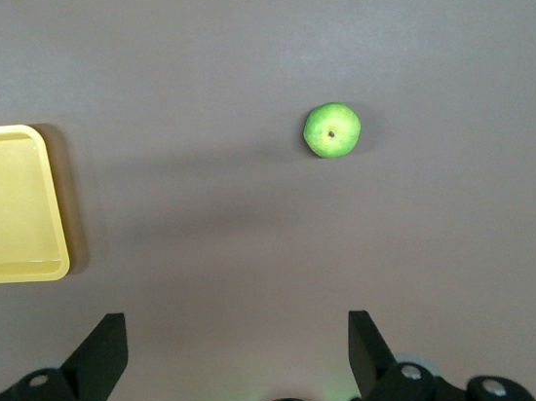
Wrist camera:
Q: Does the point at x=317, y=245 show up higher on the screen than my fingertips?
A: Yes.
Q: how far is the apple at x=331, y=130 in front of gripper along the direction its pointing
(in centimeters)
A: The apple at x=331, y=130: 35.5cm.
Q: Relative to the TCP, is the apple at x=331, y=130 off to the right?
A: yes
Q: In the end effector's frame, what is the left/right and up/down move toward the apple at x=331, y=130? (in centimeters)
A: The gripper should go 10.7cm to the right and 8.7cm up.
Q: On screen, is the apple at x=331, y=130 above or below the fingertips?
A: The apple at x=331, y=130 appears above the fingertips in the photo.
